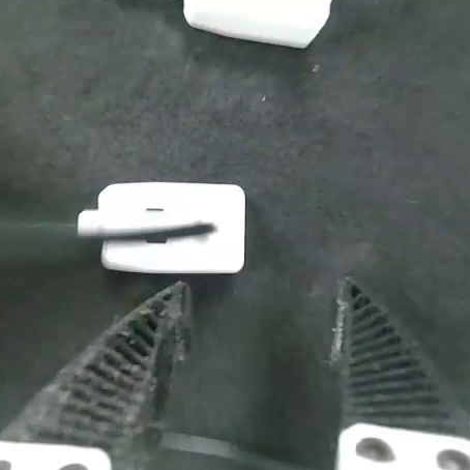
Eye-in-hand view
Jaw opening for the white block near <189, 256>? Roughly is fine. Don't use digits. three centimetres
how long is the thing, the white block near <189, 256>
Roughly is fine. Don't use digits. six centimetres
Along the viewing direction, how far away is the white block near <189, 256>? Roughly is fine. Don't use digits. seventeen centimetres
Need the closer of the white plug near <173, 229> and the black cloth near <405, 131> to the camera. the white plug
